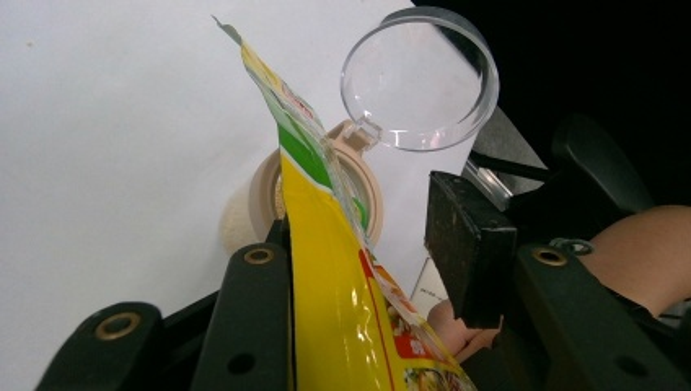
**Depth-wise, the spot at pixel (228, 240) or the spot at pixel (489, 74): which comes first?**
spot at pixel (489, 74)

**Check which of the spot at pixel (33, 33) and the spot at pixel (387, 264) is farther from the camera.**
spot at pixel (387, 264)

**Who's farther from the camera here, the spot at pixel (61, 75) or the spot at pixel (543, 227)?**
spot at pixel (543, 227)

**what depth is the spot at pixel (18, 147) at
Use centimeters. Round it. Leave out the unit.**
21

